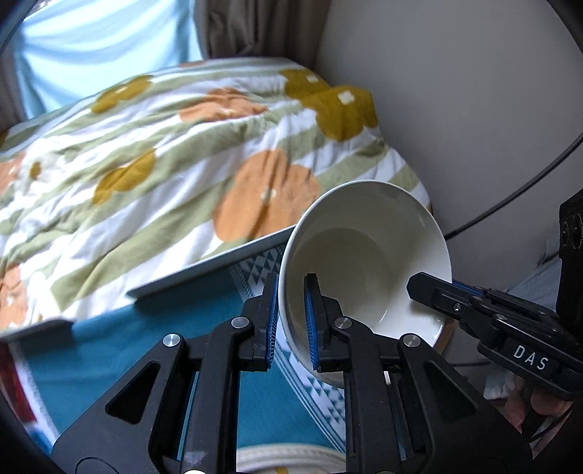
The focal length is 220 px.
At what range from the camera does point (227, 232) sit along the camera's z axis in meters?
0.48

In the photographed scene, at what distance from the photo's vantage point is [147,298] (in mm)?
208

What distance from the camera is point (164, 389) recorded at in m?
0.04

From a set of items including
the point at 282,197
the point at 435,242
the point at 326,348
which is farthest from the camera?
the point at 282,197

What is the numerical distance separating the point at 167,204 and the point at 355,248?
1.449ft

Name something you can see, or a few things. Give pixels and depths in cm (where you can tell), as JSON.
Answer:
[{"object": "black cable", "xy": [505, 202]}, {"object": "teal tablecloth", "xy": [109, 365]}, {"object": "plain white bowl", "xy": [364, 263], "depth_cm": 15.3}]

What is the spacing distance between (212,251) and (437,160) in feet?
2.73

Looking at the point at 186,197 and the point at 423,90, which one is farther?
the point at 423,90

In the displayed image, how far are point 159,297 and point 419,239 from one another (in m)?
0.26

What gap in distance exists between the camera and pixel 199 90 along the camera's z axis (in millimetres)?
654

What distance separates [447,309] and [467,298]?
0.02 metres

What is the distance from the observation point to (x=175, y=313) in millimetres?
214

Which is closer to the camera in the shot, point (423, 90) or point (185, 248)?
point (185, 248)

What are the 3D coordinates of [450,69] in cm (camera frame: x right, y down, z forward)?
(56.7, -55.2, 50.3)

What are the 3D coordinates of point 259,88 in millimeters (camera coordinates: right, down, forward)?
(-126, -520, 741)

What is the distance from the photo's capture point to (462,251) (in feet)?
2.41

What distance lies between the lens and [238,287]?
0.25 meters

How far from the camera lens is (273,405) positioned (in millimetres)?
193
